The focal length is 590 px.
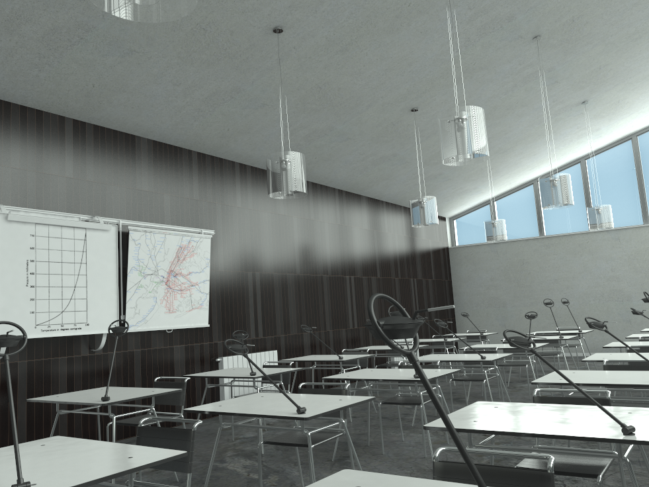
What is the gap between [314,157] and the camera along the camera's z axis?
8540 mm

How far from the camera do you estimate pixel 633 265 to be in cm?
1152

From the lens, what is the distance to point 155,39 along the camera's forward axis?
527cm

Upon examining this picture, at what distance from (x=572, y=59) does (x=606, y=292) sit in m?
5.61

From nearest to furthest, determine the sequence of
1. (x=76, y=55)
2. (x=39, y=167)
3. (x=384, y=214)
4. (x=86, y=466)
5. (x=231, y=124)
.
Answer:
(x=86, y=466) → (x=76, y=55) → (x=39, y=167) → (x=231, y=124) → (x=384, y=214)

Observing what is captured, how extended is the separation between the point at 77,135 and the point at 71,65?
3.01 ft

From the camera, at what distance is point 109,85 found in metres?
5.67

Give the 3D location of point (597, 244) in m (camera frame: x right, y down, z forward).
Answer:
(5.57, 0.02, 11.92)

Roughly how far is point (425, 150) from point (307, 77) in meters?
3.52

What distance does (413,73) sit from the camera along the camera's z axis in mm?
7151

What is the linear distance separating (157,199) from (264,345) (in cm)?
249

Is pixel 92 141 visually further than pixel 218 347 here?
No

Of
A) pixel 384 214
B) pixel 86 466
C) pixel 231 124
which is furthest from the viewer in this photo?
pixel 384 214

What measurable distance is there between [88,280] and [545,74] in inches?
258

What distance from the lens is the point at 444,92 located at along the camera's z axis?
7.83 metres

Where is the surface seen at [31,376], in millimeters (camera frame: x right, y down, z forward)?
(-2628, 1190, 5275)

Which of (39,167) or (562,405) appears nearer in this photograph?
(562,405)

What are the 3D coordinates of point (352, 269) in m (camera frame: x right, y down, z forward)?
(0.48, 0.45, 10.03)

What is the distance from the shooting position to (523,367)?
34.4 ft

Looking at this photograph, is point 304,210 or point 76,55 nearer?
point 76,55

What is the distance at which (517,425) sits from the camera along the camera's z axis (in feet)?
8.03

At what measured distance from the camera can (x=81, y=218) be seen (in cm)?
586

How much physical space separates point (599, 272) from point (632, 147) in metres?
2.65
